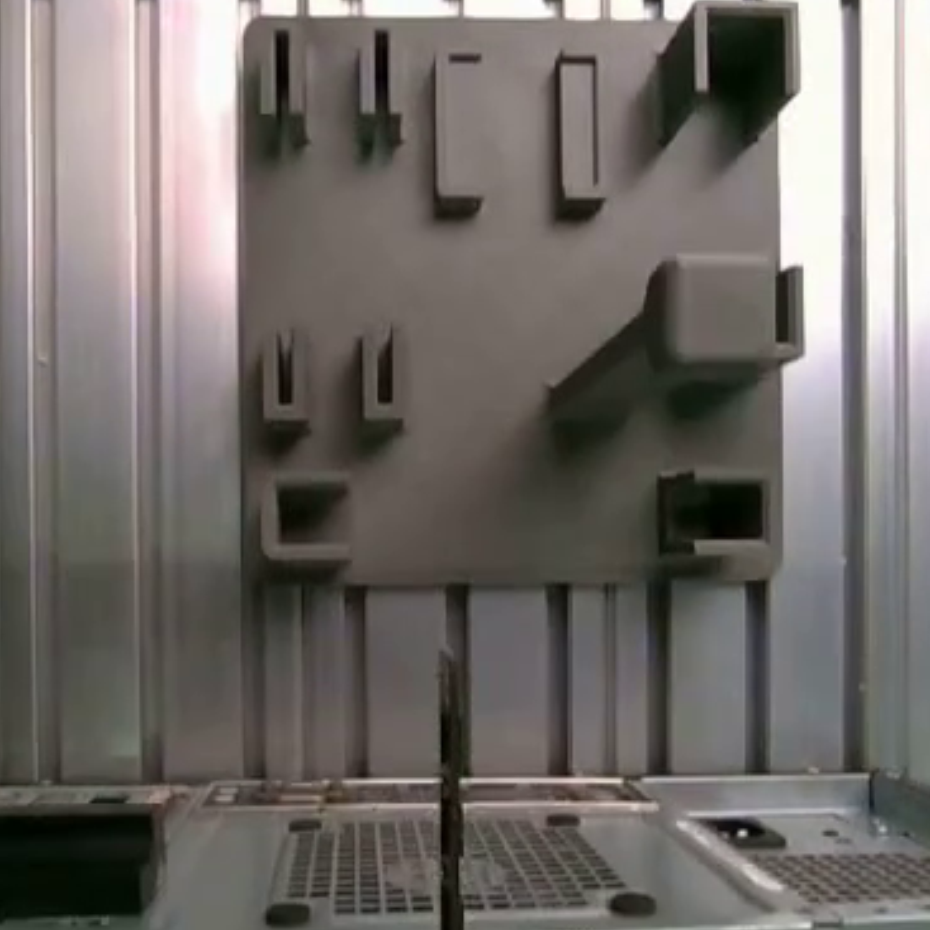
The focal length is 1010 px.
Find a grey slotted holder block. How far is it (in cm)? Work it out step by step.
Location: (470, 201)
Edges: (514, 23), (525, 580)
Apparent size = √((525 - 514)² + (580 - 23)²) = 557 px
Actual size ≈ 21.4 cm
Depth = focal length · actual size / apparent size = 1010 · 21.4 / 557 = 38.8 cm
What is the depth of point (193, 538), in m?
0.388
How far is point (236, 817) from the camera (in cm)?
32.9
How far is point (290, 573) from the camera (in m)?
0.385
